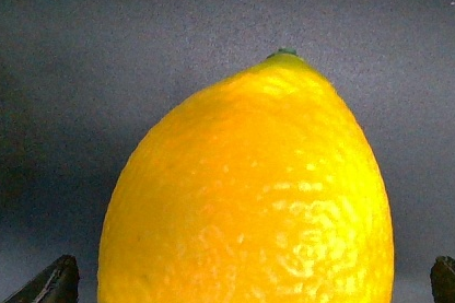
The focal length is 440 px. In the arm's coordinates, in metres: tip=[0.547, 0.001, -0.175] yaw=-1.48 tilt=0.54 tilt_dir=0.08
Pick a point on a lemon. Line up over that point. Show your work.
Lemon: pixel (249, 247)
Going straight down, the gripper lands at: (250, 272)
Error right in the picture ≈ -0.003 m
Error up in the picture ≈ 0.011 m
Picture right, in the arm's axes = (cos(yaw), sin(yaw)) = (cos(-1.48), sin(-1.48)) = (0.091, -0.996)
Picture up, in the arm's axes = (-sin(yaw), cos(yaw)) = (0.996, 0.091)
Move = error right * picture right + error up * picture up = -0.003 * (0.091, -0.996) + 0.011 * (0.996, 0.091) = (0.011, 0.004) m
New position = tip + move = (0.547, 0.001) + (0.011, 0.004) = (0.558, 0.005) m
Length of the move = sqrt(0.011^2 + 0.004^2) = 0.012 m
Lined up before moving (within 0.02 m)? 0.012 < 0.02, so yes
